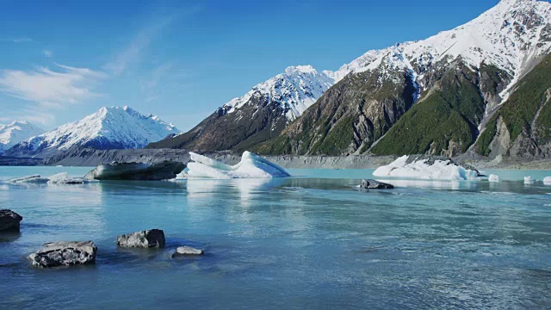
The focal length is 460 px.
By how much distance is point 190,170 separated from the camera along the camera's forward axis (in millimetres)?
70312

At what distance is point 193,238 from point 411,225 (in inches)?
365

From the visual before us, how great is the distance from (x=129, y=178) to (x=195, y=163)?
10.9m

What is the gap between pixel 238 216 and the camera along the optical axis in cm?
2211

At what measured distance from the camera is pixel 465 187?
46.7m

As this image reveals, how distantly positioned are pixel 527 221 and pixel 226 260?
48.0 ft

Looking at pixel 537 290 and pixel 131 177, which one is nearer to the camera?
pixel 537 290

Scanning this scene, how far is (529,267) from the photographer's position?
39.1 feet

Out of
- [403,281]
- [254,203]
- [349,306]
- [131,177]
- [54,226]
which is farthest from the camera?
[131,177]

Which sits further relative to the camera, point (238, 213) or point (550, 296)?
point (238, 213)

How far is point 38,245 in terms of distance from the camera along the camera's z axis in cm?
1442

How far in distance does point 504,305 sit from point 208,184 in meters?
43.7

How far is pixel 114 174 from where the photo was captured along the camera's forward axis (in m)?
58.6

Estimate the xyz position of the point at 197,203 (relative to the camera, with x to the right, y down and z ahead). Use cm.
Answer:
(-482, 301, 2842)

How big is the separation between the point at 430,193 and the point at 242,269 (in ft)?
97.3

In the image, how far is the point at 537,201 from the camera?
1200 inches

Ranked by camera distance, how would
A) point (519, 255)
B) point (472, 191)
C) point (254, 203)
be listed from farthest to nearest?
point (472, 191)
point (254, 203)
point (519, 255)

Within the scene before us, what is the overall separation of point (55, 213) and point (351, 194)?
22132 mm

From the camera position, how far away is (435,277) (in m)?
10.9

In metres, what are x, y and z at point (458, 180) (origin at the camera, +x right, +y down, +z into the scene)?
(25.14, 3.49, 63.16)

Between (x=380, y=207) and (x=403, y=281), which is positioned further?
(x=380, y=207)

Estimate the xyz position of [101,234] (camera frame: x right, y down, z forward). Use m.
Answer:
(-6.31, 2.88, 16.64)

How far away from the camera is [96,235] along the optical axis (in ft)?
53.9
